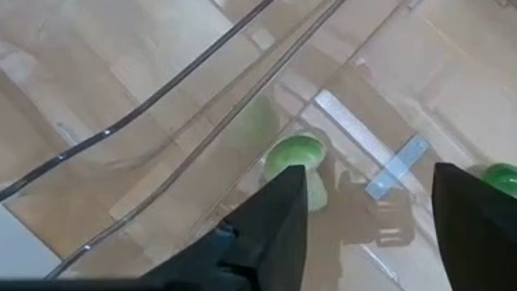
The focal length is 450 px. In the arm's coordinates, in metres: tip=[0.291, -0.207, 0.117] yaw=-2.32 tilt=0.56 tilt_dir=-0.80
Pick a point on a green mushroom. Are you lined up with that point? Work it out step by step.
Green mushroom: at (301, 151)
Where the gripper would land: (337, 195)
Gap right in the image ≈ -0.018 m
Gap up in the image ≈ 0.019 m
Image right, in the arm's axes = (cos(yaw), sin(yaw)) = (cos(-2.32), sin(-2.32)) = (-0.681, -0.732)
Image up, in the arm's axes = (-sin(yaw), cos(yaw)) = (0.732, -0.681)
Move = gap right × image right + gap up × image up = -0.018 × (-0.681, -0.732) + 0.019 × (0.732, -0.681) = (0.026, 0.000) m
Target = tip + move = (0.291, -0.207) + (0.026, 0.000) = (0.317, -0.207) m
Length of the move = √(0.026² + 0.000²) = 0.026 m
Lined up (within 0.02 m)? 0.026 ≥ 0.02, so no
